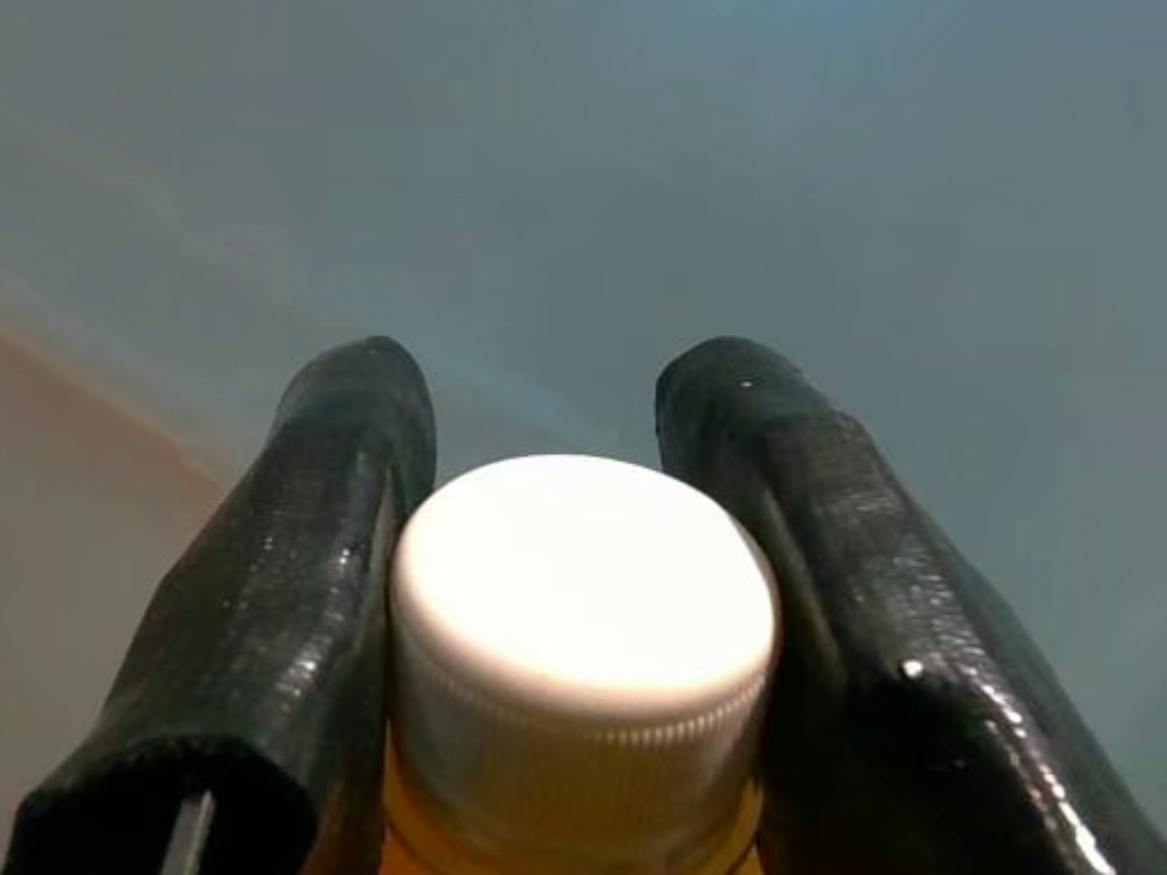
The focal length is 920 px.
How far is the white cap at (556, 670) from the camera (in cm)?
6.3
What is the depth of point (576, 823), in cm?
6.0
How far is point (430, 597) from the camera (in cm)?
6.4
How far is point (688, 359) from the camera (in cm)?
9.8
